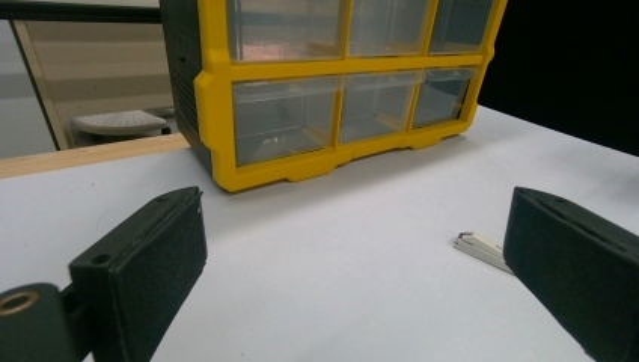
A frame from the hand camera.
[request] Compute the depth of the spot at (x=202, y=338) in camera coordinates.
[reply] approx. 18.8 cm
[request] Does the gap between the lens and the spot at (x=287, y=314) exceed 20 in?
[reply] nope
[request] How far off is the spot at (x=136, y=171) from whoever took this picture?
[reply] approx. 33.9 cm
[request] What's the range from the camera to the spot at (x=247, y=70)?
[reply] approx. 26.6 cm
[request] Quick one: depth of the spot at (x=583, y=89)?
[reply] approx. 82.0 cm
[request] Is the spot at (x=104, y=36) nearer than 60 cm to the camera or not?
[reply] nope
